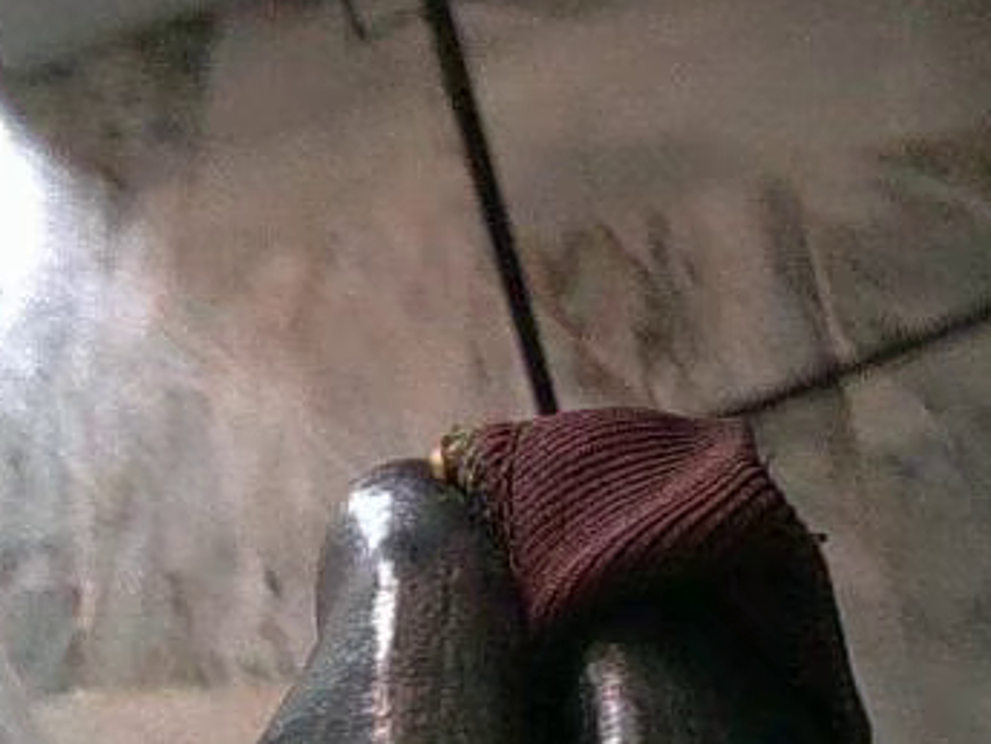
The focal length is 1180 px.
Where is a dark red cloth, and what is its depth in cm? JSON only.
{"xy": [612, 506], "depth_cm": 7.0}
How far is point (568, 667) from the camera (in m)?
0.068
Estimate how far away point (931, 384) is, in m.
0.863
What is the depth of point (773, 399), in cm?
87.5
